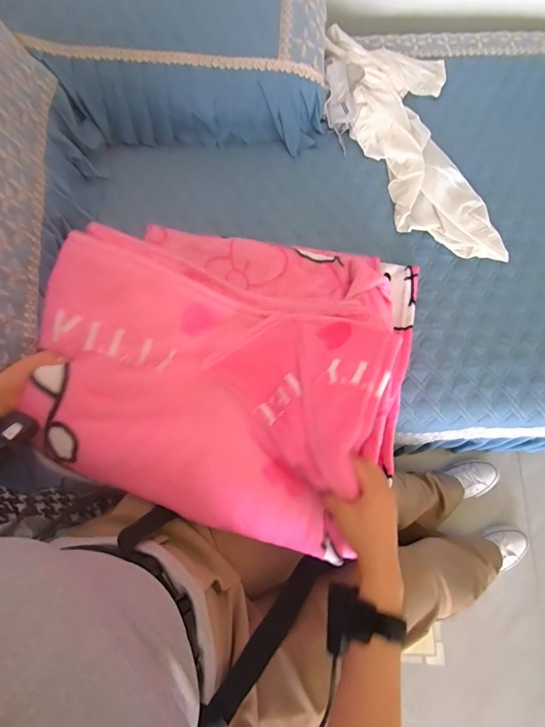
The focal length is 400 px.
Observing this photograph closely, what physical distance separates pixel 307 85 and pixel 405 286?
18.06 inches

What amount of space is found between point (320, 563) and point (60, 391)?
1.310 feet

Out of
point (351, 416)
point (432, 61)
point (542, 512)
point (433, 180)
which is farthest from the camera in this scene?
point (542, 512)

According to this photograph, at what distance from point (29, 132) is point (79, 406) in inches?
21.75

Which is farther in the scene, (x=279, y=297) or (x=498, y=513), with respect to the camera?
(x=498, y=513)

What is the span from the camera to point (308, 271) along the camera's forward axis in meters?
0.752

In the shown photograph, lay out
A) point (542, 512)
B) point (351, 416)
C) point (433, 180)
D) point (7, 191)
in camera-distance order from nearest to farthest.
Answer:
1. point (351, 416)
2. point (7, 191)
3. point (433, 180)
4. point (542, 512)

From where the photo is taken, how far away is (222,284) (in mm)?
679

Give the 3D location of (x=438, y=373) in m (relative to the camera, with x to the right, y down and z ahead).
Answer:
(0.303, 0.019, 0.734)

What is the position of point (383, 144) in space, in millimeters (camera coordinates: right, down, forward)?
(237, -467, 859)

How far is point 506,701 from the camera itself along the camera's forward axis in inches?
35.82

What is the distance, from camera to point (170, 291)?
1.900 feet

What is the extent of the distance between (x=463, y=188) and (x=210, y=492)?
2.549 feet

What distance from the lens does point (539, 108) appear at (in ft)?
3.046

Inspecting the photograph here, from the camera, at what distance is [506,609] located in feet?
3.285

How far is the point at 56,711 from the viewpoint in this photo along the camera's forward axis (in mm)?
190

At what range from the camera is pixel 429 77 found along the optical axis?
93.9 cm

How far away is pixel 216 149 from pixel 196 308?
49.1 centimetres

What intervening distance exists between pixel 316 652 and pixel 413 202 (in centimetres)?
79.3

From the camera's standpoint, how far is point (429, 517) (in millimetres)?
916

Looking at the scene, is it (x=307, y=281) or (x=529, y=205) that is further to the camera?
(x=529, y=205)

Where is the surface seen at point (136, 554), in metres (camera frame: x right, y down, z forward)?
(-0.137, 0.193, 0.407)
